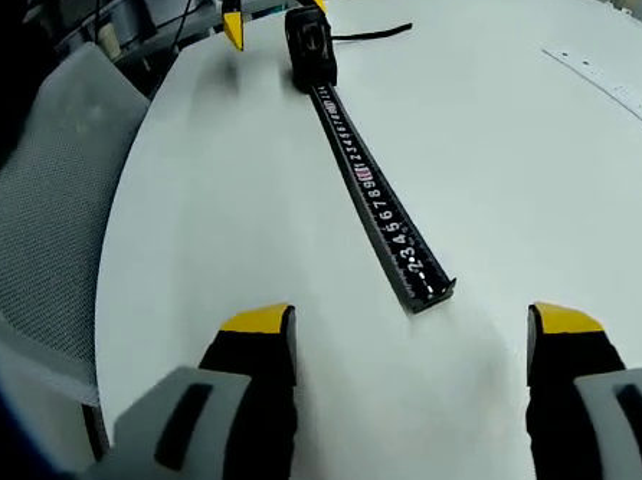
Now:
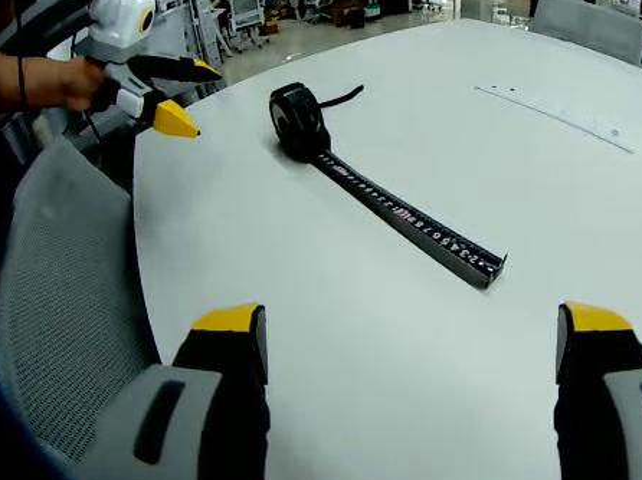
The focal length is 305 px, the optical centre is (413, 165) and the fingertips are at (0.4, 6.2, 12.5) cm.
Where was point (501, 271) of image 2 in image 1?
[443, 300]
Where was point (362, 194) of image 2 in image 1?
[335, 139]
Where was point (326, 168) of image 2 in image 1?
[317, 102]
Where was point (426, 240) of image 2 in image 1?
[371, 217]
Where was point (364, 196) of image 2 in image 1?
[337, 141]
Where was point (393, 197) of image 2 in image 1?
[365, 151]
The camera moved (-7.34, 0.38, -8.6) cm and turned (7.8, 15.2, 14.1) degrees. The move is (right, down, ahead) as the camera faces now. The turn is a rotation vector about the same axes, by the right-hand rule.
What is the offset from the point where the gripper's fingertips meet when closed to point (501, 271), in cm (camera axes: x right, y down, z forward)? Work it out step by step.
In image 1: (443, 300)
Lens distortion: small
Without the rotation = (443, 300) rotated by (-7.8, -15.2, -14.1) degrees = (401, 350)
Disparity in x = 401 - 501 = -100 px
Pixels from centre = 401 - 413 = -12 px
Depth = (focal length * move right - pixels from centre * move ahead) / disparity = (305 * (-7.34) - (-12) * (-8.6)) / (-100) = (-2238.7 - 103.2) / (-100) = -2341.9 / (-100) = 23.4 cm
Right of the camera ≈ 7.3 cm
Down from the camera ≈ 8.8 cm
From the fingertips = (right, down, depth) - fingertips = (7.3, 8.8, 23.4) - (0.4, 6.2, 12.5) = (6.9, 2.6, 10.9) cm
Would the fingertips close on that exact spot? no
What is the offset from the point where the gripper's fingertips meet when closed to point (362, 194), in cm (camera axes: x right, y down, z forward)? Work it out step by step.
In image 1: (335, 139)
Lens distortion: small
Without the rotation = (335, 139) rotated by (-7.8, -15.2, -14.1) degrees = (241, 213)
Disparity in x = 241 - 362 = -121 px
Pixels from centre = 241 - 413 = -172 px
Depth = (focal length * move right - pixels from centre * move ahead) / disparity = (305 * (-7.34) - (-172) * (-8.6)) / (-121) = (-2238.7 - 1479.2) / (-121) = -3717.9 / (-121) = 30.7 cm
Right of the camera = (x - centre x) * depth / focal length = (362 - 413) * 30.7 / 305 = -5.1 cm
Down from the camera = (y - centre y) * depth / focal length = (194 - 165) * 30.7 / 305 = 2.9 cm
From the fingertips = (right, down, depth) - fingertips = (-5.1, 2.9, 30.7) - (0.4, 6.2, 12.5) = (-5.5, -3.3, 18.2) cm
Would the fingertips close on that exact spot? no
